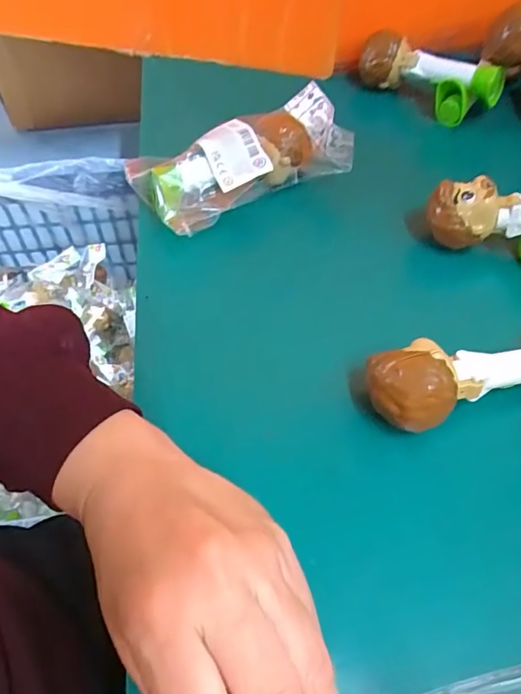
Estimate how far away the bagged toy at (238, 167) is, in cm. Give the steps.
Opposite edges: (138, 196), (334, 111)
Actual size ≈ 15.6 cm
Size in pixels = √((334 − 138)² + (196 − 111)²) = 214 px
Focal length ≈ 510 px
Depth = focal length × actual size / size in pixels = 510 × 15.6 / 214 = 37.2 cm
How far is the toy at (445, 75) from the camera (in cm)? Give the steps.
Opposite edges: (358, 58), (496, 103)
Actual size ≈ 12.3 cm
Size in pixels = √((496 − 358)² + (103 − 58)²) = 145 px
Depth = focal length × actual size / size in pixels = 510 × 12.3 / 145 = 43.3 cm
